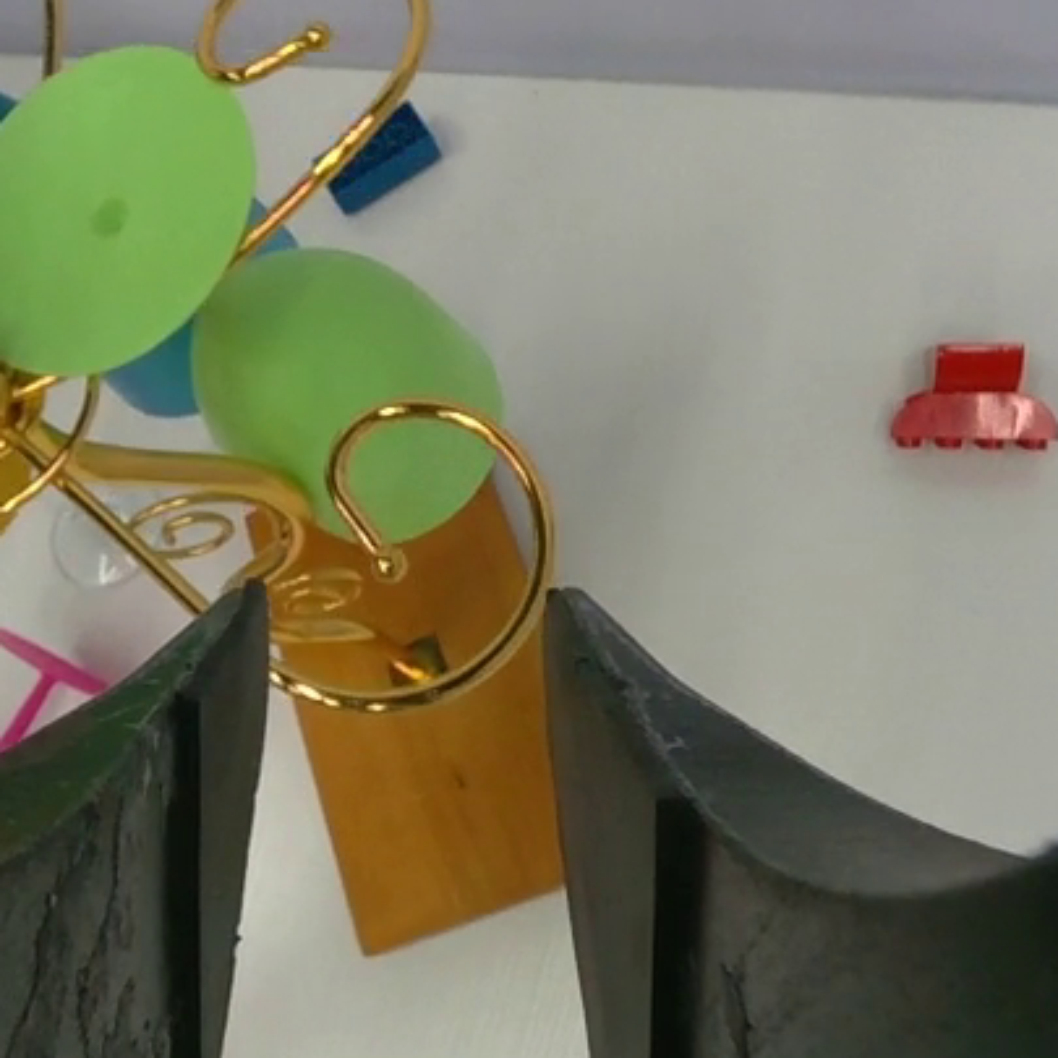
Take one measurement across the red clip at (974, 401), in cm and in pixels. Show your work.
Physical size: about 4.3 cm
Endpoints: (974, 343), (974, 448)
Size in the image = 448 - 343 = 105 px
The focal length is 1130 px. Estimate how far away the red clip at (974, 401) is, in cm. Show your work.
Depth = focal length * physical size / size in the image = 1130 * 4.3 / 105 = 46.3 cm
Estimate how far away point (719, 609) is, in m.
0.49
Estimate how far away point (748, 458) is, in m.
0.51
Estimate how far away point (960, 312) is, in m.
0.51
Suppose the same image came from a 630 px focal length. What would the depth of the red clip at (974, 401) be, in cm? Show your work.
Depth = focal length * physical size / size in the image = 630 * 4.3 / 105 = 25.8 cm
